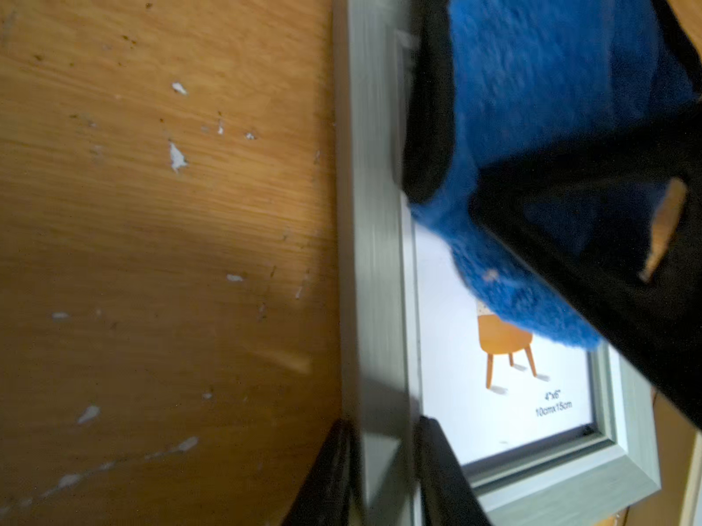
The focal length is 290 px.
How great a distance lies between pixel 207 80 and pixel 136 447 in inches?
4.10

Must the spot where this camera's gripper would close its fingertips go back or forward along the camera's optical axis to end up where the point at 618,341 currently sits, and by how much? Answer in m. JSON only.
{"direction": "back", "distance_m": 0.031}

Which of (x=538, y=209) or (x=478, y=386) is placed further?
(x=478, y=386)

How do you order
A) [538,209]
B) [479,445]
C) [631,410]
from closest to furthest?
1. [538,209]
2. [479,445]
3. [631,410]

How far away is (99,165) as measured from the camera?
8.9 cm

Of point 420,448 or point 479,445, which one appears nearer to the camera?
point 420,448

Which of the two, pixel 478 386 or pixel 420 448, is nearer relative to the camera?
pixel 420 448

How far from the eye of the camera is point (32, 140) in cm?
8.5

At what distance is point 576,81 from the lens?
8.1 centimetres

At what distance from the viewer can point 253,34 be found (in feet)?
0.342

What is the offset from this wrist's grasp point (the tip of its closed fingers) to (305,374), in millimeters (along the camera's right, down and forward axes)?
(-23, -15, 5)

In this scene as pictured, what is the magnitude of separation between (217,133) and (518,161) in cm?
9.4

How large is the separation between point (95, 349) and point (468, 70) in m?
0.126

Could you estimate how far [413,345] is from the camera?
0.095 meters

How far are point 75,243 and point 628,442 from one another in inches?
9.15

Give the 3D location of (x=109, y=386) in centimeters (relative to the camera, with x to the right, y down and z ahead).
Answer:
(-6.5, 3.2, 8.5)

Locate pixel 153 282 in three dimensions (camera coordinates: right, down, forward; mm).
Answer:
(-57, 5, 90)

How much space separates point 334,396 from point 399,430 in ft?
0.083

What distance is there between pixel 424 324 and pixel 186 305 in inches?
3.11

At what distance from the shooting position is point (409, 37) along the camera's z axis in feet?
0.337

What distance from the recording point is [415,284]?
10.3cm

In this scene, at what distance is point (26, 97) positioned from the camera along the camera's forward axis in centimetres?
8.5

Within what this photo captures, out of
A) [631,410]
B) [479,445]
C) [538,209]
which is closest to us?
[538,209]

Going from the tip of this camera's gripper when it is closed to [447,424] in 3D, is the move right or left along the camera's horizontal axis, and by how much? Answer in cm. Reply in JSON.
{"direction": "right", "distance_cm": 2.9}

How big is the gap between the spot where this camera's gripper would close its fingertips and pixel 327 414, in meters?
0.017

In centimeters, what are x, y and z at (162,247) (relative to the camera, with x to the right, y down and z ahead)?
(-5.5, -0.4, 9.1)

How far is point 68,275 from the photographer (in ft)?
0.278
